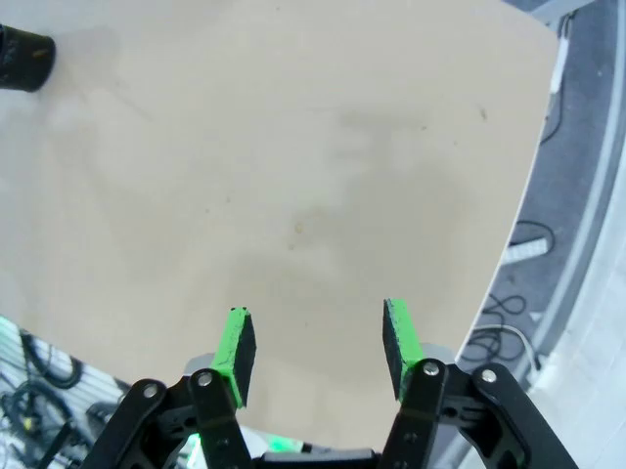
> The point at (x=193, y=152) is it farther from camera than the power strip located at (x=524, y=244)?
no
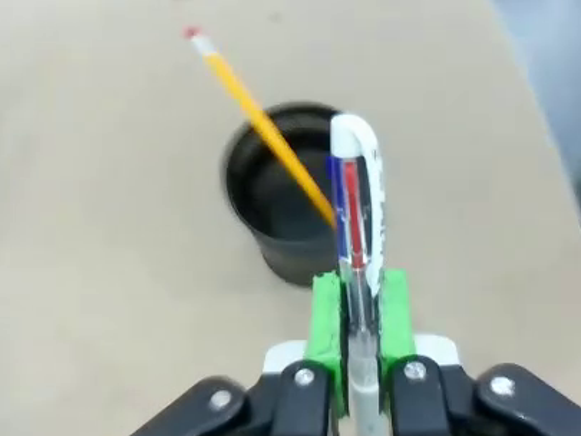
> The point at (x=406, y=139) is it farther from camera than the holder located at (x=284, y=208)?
yes
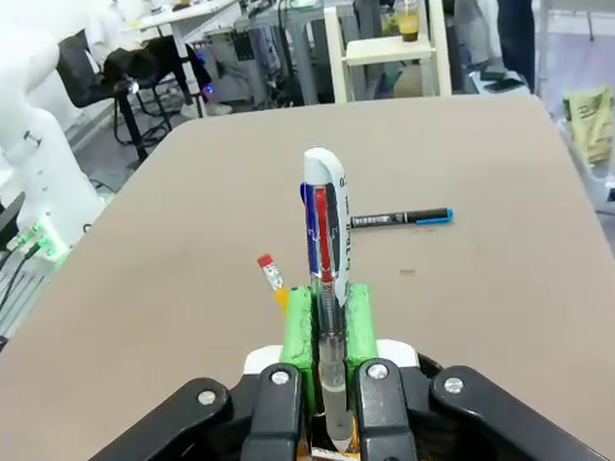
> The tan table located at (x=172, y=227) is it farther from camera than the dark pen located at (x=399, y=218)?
yes
